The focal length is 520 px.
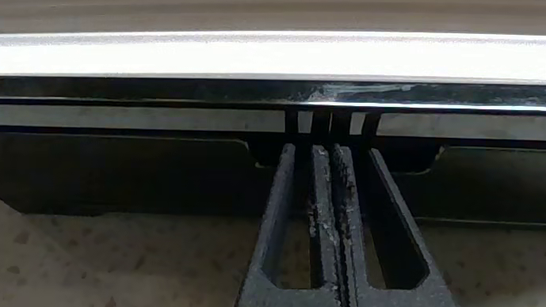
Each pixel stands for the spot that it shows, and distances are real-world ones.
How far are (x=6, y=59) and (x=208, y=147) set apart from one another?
0.169 feet

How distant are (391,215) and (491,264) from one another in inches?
2.85

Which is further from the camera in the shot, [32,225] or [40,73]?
[32,225]

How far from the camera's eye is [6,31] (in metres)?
0.13

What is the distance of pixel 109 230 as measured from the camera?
17.0 cm

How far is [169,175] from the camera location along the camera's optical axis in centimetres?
14.1

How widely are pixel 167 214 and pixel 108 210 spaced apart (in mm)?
19

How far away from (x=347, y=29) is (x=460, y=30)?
0.03m

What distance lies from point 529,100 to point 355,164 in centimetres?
4.0

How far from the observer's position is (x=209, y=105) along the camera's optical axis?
0.11 metres

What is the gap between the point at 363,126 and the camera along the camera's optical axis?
112 mm

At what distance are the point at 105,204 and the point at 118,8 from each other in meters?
0.07

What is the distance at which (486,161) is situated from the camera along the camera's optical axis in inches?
4.74

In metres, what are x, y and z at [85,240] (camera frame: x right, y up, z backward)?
(-0.061, -0.028, -0.170)

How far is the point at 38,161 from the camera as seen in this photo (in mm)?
140

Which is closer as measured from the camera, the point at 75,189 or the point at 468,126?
the point at 468,126

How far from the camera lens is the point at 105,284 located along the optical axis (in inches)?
6.38

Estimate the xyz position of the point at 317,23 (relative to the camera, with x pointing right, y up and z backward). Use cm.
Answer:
(1.0, 3.0, -11.9)

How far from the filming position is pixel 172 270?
0.16 metres

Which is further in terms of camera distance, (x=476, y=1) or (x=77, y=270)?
(x=77, y=270)

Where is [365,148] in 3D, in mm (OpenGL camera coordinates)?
(21, 1, -119)
